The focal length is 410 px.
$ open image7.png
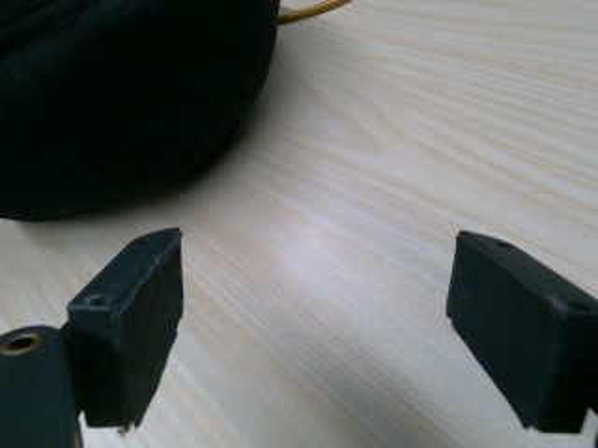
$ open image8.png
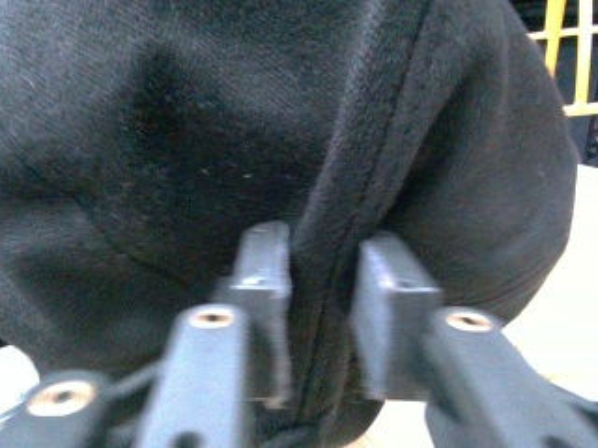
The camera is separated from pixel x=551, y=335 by 291 millimeters.
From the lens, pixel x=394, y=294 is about 72 millimeters away.
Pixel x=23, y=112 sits 98 millimeters from the camera.
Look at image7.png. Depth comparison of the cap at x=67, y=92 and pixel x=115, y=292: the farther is the cap at x=67, y=92.
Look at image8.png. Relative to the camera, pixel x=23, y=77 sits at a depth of 98 millimeters.
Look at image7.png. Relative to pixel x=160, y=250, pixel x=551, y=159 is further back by 91 millimeters.
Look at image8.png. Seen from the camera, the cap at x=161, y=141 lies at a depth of 104 millimeters.
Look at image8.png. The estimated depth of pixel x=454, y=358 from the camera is 63 millimeters.
